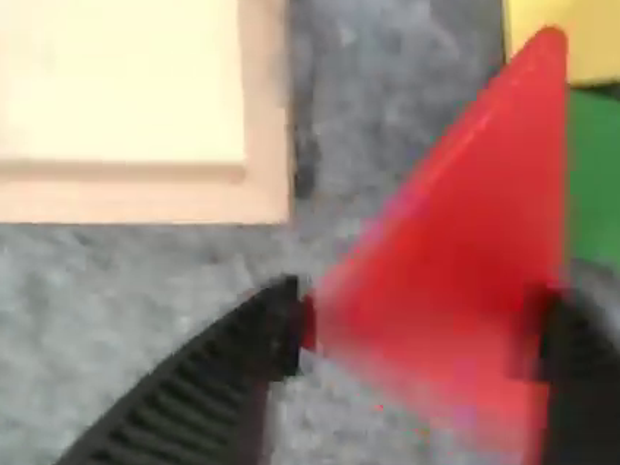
Question: Is the red triangle at (467, 259) less than 20 cm away from where the picture was taken? Write 1 for yes and 0 for no.
Answer: 1

Question: distance camera the point at (388, 301)
Answer: It's about 11.8 cm away.

Question: Q: distance between the red triangle at (467, 259) and the point at (588, 21)?
Answer: That's roughly 6.1 cm.

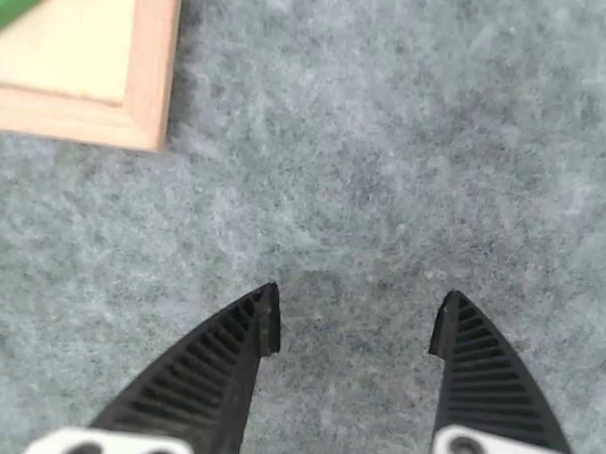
Question: Is the point at (100, 398) less than 23 cm away from where the picture was taken? Write 1 for yes and 0 for no.
Answer: 1

Question: distance camera the point at (338, 88)
Answer: It's about 13.1 cm away.

Question: Q: distance between the point at (324, 257) and the point at (362, 271)?
Answer: That's roughly 1.2 cm.

